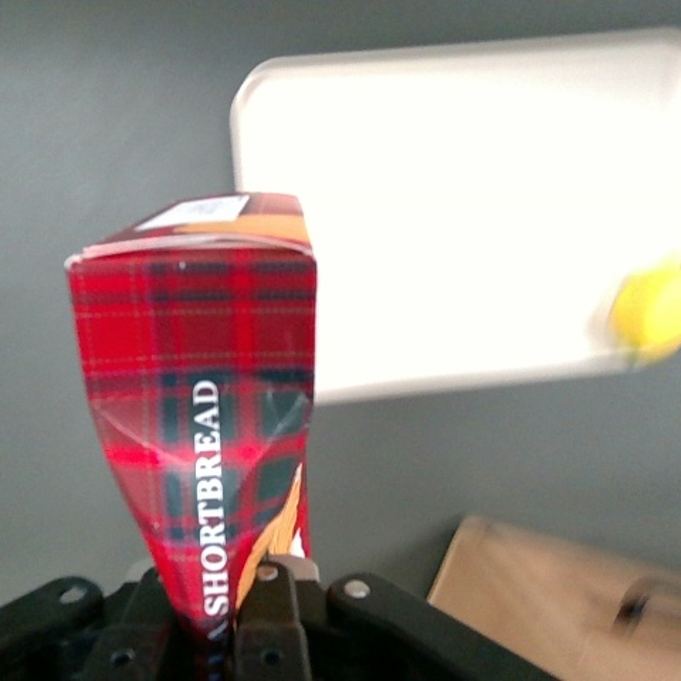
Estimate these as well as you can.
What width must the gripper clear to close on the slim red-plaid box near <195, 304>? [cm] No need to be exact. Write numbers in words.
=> four centimetres
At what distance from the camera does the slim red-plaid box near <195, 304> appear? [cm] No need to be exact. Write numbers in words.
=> nine centimetres
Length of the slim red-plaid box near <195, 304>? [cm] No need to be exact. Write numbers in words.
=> eight centimetres
